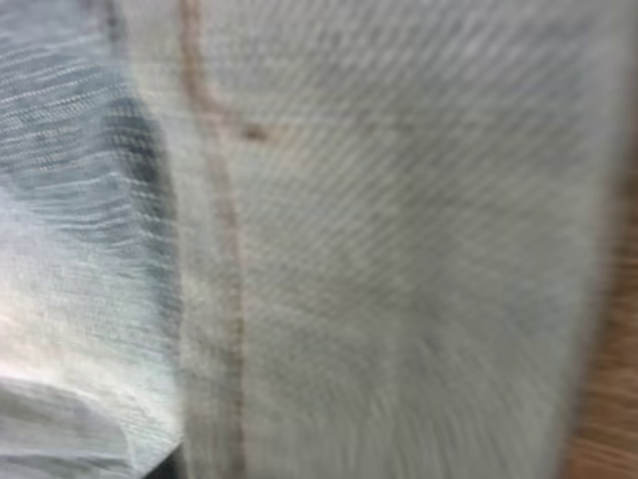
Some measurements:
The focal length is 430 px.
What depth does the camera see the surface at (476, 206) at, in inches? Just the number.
2.8
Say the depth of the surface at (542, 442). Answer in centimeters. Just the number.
8.2
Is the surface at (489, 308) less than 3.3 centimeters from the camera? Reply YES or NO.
NO.
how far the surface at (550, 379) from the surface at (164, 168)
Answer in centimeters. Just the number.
8.9
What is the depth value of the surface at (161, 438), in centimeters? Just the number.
14.1
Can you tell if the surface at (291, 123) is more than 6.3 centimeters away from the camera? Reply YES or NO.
YES.
